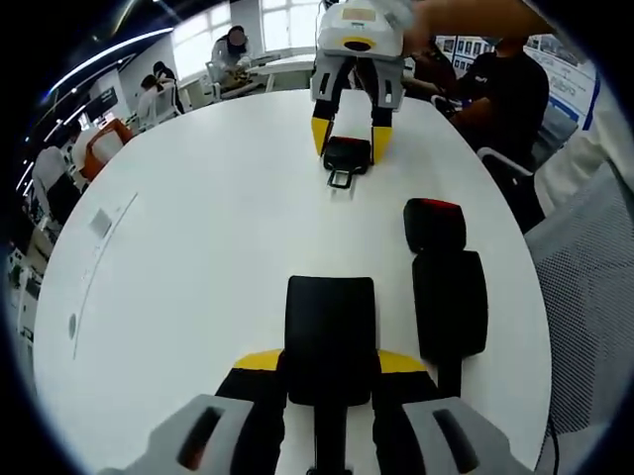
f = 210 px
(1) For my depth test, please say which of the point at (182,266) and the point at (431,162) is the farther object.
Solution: point at (431,162)
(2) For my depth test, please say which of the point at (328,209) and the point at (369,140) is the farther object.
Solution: point at (369,140)
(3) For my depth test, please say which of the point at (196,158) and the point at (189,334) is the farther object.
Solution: point at (196,158)
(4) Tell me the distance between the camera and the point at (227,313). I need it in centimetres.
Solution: 13.6
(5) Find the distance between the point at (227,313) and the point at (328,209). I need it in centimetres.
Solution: 12.3
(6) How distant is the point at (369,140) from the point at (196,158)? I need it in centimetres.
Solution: 26.8
